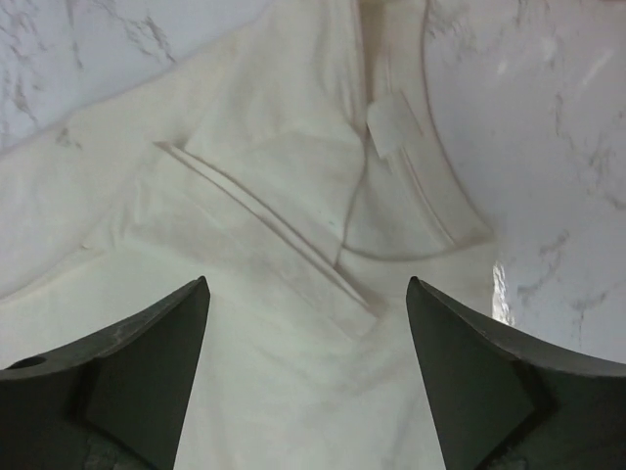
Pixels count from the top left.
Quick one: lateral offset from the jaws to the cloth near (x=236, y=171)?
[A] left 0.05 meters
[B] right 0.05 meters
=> [A]
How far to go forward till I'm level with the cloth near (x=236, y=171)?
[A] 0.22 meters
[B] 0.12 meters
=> [B]
